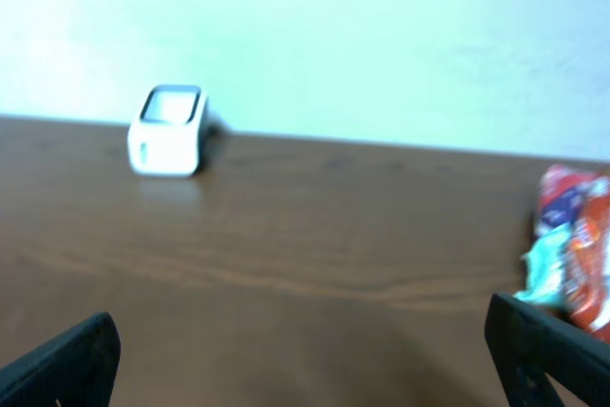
Ignoring left-right and up-down, how far ahead of the fingers along the tool axis is the orange plastic snack packet @ x=601, y=286 in centimeters?
Answer: about 15.0 centimetres
90 centimetres forward along the gripper axis — would that still leave it short of the white barcode scanner @ x=170, y=128? Write 1 for yes and 0 for no.
Answer: 0
gripper to the white barcode scanner @ x=170, y=128: go left or go right?
Answer: left
